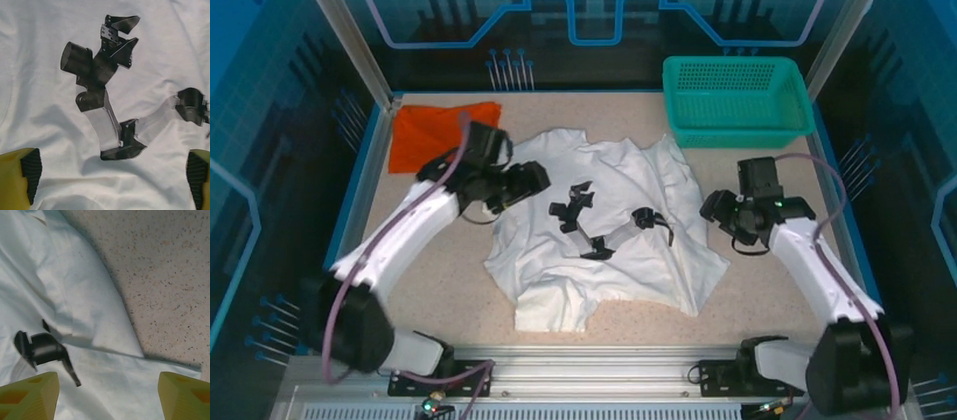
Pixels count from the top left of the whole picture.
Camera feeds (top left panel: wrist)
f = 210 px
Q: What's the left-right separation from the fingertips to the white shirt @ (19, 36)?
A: 101 mm left
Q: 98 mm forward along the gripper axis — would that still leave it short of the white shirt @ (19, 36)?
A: Yes
